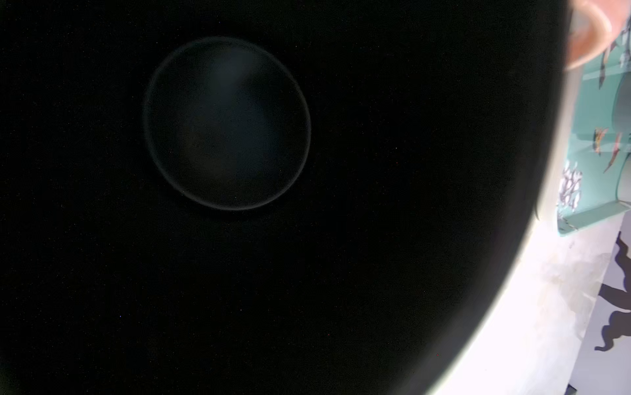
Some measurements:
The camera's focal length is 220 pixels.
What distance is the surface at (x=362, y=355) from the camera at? around 6.5 cm
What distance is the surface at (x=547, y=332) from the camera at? around 35.3 cm
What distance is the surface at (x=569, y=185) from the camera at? around 28.4 cm
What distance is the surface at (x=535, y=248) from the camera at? around 27.9 cm
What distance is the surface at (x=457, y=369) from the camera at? around 24.0 cm
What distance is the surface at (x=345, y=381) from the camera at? around 6.2 cm
